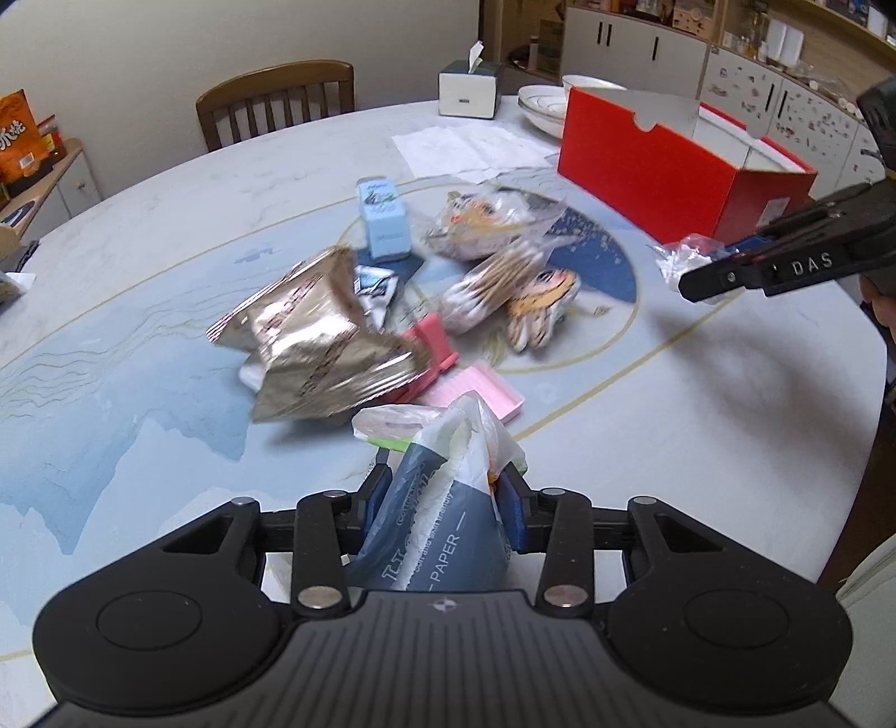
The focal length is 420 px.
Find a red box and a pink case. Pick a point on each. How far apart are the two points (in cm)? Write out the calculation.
Red box: at (676, 165), depth ≈ 28.7 cm
Pink case: at (505, 400), depth ≈ 22.7 cm
Offset in the image plane ≈ 25.5 cm
Depth offset = 28.7 - 22.7 = 6.0 cm
Distance = sqrt(offset in the image plane^2 + depth offset^2) = sqrt(25.5^2 + 6.0^2) = 26.2 cm
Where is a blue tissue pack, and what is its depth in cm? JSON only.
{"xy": [384, 215], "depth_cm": 29.7}
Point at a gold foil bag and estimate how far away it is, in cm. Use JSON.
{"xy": [325, 365], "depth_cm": 18.6}
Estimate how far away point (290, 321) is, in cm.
18.6
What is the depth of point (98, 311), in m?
0.284
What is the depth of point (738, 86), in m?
1.220
